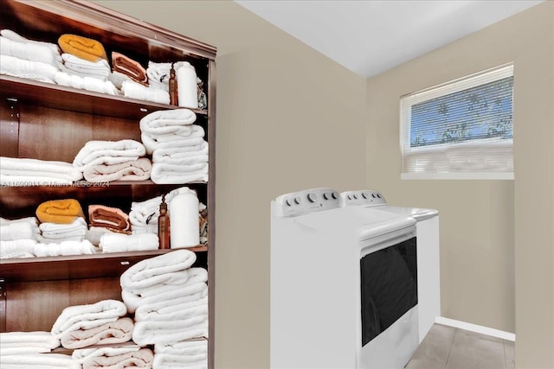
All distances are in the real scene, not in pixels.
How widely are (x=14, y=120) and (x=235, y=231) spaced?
42.5 inches

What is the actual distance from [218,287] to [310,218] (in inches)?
24.7

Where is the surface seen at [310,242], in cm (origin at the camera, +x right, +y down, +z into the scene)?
(15, 27, 138)

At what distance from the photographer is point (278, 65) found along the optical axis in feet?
6.20

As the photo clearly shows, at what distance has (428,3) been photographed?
1570 millimetres

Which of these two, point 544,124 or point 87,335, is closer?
point 87,335

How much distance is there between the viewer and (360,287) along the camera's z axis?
1164 mm

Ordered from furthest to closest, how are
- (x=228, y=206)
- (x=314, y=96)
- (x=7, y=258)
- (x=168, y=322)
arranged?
(x=314, y=96) > (x=228, y=206) > (x=168, y=322) > (x=7, y=258)

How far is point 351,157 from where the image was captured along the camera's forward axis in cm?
230

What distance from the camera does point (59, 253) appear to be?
111 cm

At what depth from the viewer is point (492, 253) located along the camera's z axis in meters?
1.69

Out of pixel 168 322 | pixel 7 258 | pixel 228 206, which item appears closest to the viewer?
pixel 7 258

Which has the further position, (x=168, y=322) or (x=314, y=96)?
(x=314, y=96)

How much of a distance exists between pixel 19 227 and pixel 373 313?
139 cm

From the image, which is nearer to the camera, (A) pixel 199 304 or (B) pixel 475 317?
(A) pixel 199 304

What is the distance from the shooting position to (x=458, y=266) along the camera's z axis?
1.84 meters

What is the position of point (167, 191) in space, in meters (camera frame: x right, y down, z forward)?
(-0.53, 0.03, 1.46)

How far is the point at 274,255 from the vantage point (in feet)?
5.26

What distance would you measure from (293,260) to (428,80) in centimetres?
149

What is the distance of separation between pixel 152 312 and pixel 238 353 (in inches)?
24.2

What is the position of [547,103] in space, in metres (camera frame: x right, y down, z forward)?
(1.31, -0.39, 1.45)

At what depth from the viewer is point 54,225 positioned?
1.14m

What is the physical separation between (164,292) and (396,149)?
5.71ft
